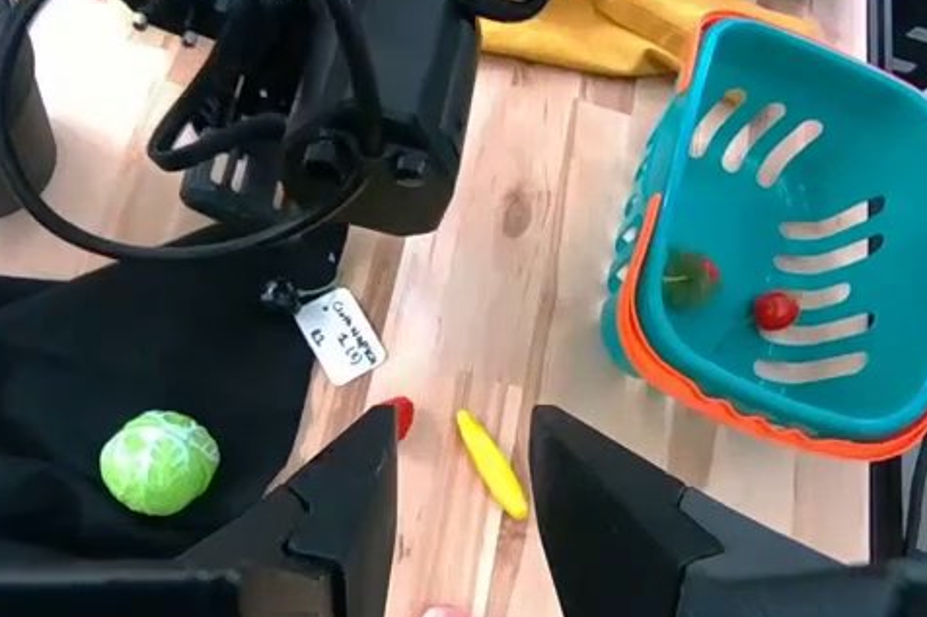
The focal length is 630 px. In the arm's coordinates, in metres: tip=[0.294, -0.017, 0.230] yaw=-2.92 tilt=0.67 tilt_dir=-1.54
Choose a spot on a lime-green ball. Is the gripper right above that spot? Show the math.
Lime-green ball: pixel (158, 462)
Going straight down, the gripper lands at: (371, 502)
Offset right in the picture ≈ -0.102 m
Offset up in the picture ≈ 0.016 m
Picture right, in the arm's axes = (cos(yaw), sin(yaw)) = (cos(-2.92), sin(-2.92)) = (-0.976, -0.220)
Picture up, in the arm's axes = (-sin(yaw), cos(yaw)) = (0.220, -0.976)
Move = offset right * picture right + offset up * picture up = -0.102 * (-0.976, -0.220) + 0.016 * (0.220, -0.976) = (0.103, 0.007) m
Target = tip + move = (0.294, -0.017) + (0.103, 0.007) = (0.397, -0.010) m
Length of the move = sqrt(0.103^2 + 0.007^2) = 0.103 m
Lined up (within 0.02 m)? 0.103 >= 0.02, so no
